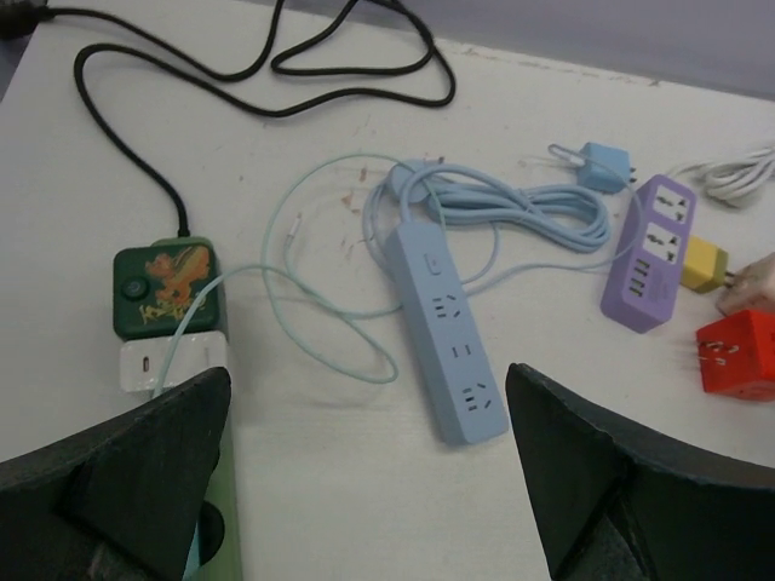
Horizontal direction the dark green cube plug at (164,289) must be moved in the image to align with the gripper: right.
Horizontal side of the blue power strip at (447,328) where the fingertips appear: left
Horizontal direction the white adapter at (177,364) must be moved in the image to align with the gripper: right.
